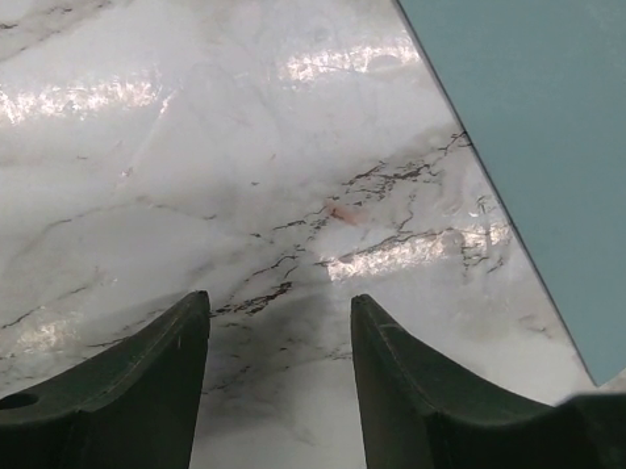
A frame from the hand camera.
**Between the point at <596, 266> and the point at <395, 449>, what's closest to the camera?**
the point at <395, 449>

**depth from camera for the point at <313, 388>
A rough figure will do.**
169 millimetres

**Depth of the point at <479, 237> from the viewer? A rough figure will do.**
177 millimetres

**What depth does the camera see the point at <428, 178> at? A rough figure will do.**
170 millimetres

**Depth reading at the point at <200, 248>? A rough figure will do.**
155 millimetres

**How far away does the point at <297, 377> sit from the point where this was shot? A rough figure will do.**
168 millimetres

